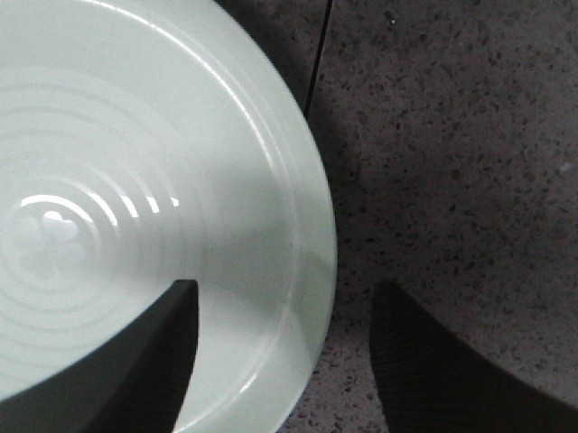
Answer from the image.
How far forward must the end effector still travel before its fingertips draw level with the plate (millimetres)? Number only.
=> 39
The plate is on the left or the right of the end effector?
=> left
